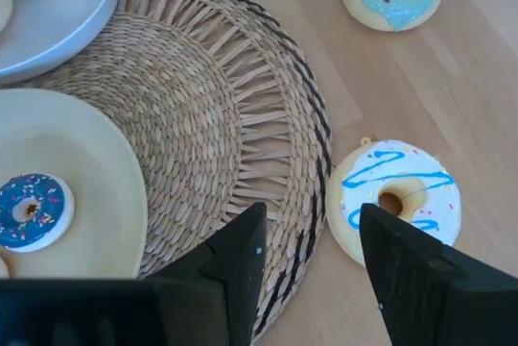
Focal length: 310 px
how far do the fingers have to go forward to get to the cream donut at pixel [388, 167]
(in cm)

The approach depth from the fingertips to the cream donut at pixel [388, 167] is about 8.6 cm.

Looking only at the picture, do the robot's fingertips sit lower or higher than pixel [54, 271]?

In the picture, the robot's fingertips appear higher than pixel [54, 271].

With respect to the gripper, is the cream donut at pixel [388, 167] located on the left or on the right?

Compared with the jaws, the cream donut at pixel [388, 167] is off to the right.

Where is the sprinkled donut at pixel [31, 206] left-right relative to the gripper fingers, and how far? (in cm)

Relative to the jaws, the side-to-side position of the sprinkled donut at pixel [31, 206] is 16.8 cm left.

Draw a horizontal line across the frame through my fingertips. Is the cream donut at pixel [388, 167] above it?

Yes.

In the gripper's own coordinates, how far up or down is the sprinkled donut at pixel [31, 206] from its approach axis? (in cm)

The gripper's vertical error to the sprinkled donut at pixel [31, 206], expressed in its own frame, is 3.0 cm down.

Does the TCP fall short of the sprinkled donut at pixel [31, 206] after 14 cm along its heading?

no

